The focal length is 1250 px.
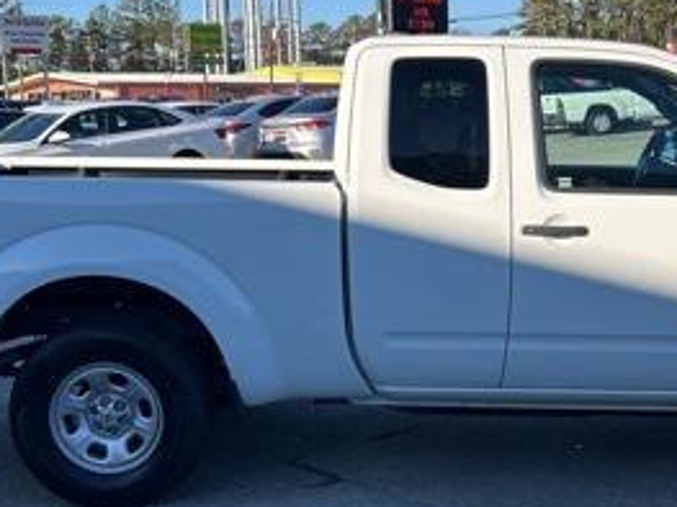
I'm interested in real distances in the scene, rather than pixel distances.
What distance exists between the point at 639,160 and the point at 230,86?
76263 millimetres

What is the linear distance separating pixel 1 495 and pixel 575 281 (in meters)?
2.73

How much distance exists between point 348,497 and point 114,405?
3.53 feet

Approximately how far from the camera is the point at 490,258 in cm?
504

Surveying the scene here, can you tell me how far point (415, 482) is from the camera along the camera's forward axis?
18.4 feet

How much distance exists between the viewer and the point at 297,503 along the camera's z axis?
539 centimetres

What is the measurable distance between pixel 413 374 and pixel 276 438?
4.84 feet

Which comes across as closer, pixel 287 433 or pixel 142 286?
pixel 142 286

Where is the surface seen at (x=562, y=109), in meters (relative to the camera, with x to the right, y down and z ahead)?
(0.93, -0.60, 5.13)

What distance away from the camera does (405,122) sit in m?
5.17

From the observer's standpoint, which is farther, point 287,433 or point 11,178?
point 287,433

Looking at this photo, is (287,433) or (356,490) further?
(287,433)

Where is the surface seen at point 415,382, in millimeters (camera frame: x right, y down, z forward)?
(324, 539, 5205)

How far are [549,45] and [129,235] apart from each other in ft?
6.25

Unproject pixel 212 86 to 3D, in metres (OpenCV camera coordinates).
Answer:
(-7.58, -10.16, 77.61)

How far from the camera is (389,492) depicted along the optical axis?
547 cm

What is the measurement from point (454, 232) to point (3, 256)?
1.85 metres

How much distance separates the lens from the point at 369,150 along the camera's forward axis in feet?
16.9

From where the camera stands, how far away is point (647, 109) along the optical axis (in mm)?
5170

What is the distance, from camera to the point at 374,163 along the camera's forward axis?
5.13 metres

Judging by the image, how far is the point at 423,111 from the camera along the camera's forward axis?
5.16 metres
